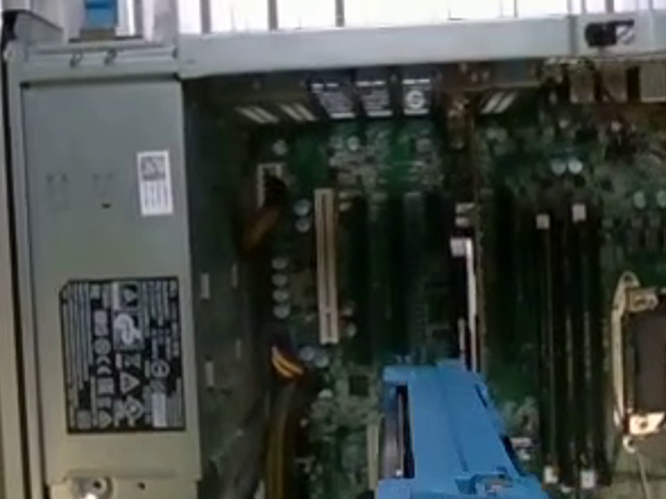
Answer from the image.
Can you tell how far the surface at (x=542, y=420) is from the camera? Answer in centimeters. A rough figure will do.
The distance from the camera to the surface at (x=542, y=420) is 50 centimeters.

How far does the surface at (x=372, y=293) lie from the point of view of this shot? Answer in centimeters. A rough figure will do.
Looking through the camera, the surface at (x=372, y=293) is about 51 centimeters away.

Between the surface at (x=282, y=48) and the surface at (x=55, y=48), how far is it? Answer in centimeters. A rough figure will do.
The segment joining the surface at (x=55, y=48) and the surface at (x=282, y=48) has a length of 9 centimeters.

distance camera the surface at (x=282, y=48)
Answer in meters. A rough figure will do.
From the lens, the surface at (x=282, y=48) is about 0.36 meters away.

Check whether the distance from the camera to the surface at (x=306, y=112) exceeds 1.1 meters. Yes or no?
no

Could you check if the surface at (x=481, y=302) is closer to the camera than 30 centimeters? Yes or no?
no

